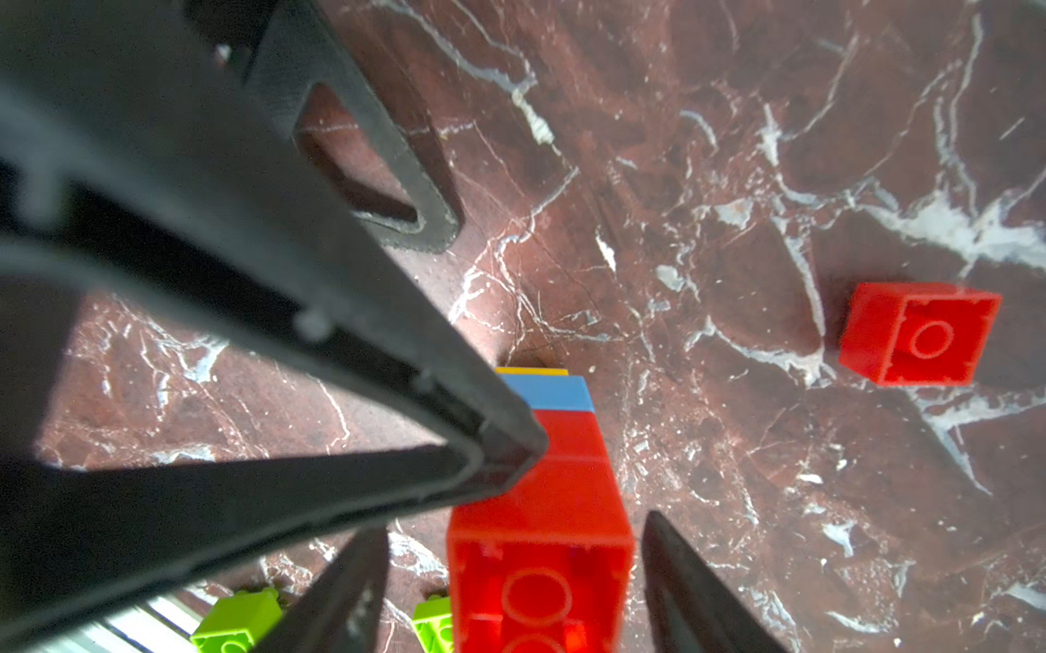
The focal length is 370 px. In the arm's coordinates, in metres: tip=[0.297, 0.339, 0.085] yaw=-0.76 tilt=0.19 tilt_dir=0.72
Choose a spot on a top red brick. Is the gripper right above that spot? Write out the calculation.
Top red brick: at (537, 536)
Spot straight below the gripper: (517, 528)
Error right in the picture ≈ 0.003 m
Error up in the picture ≈ 0.023 m (measured in the arm's xy plane; from this camera angle, the point appears below the landing spot)
Picture right, in the arm's axes = (cos(yaw), sin(yaw)) = (cos(-0.76), sin(-0.76)) = (0.725, -0.689)
Picture up, in the arm's axes = (-sin(yaw), cos(yaw)) = (0.689, 0.725)
Move = error right * picture right + error up * picture up = 0.003 * (0.725, -0.689) + 0.023 * (0.689, 0.725) = (0.018, 0.015) m
Goal = tip + move = (0.297, 0.339) + (0.018, 0.015) = (0.315, 0.354) m
Length of the move = sqrt(0.018^2 + 0.015^2) = 0.023 m
Lined up (within 0.02 m)? 0.023 >= 0.02, so no
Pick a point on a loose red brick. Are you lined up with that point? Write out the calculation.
Loose red brick: at (919, 337)
Spot straight below the gripper: (517, 528)
Error right in the picture ≈ 0.144 m
Error up in the picture ≈ 0.035 m
Picture right, in the arm's axes = (cos(yaw), sin(yaw)) = (cos(-0.76), sin(-0.76)) = (0.725, -0.689)
Picture up, in the arm's axes = (-sin(yaw), cos(yaw)) = (0.689, 0.725)
Move = error right * picture right + error up * picture up = 0.144 * (0.725, -0.689) + 0.035 * (0.689, 0.725) = (0.129, -0.074) m
Goal = tip + move = (0.297, 0.339) + (0.129, -0.074) = (0.426, 0.265) m
Length of the move = sqrt(0.129^2 + (-0.074)^2) = 0.149 m
Lined up (within 0.02 m)? 0.149 >= 0.02, so no
